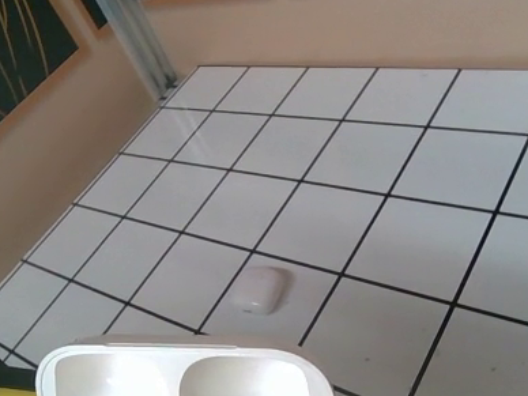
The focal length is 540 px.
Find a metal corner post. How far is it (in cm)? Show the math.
Location: (123, 15)
Opposite edges: (108, 23), (141, 4)
Apparent size = sqrt((141 - 108)^2 + (23 - 4)^2) = 38 px
True size: about 5.7 cm
Distance = focal length * true size / apparent size = 540 * 5.7 / 38 = 81.0 cm
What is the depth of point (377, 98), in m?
0.615
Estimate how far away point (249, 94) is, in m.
0.723
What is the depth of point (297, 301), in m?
0.477
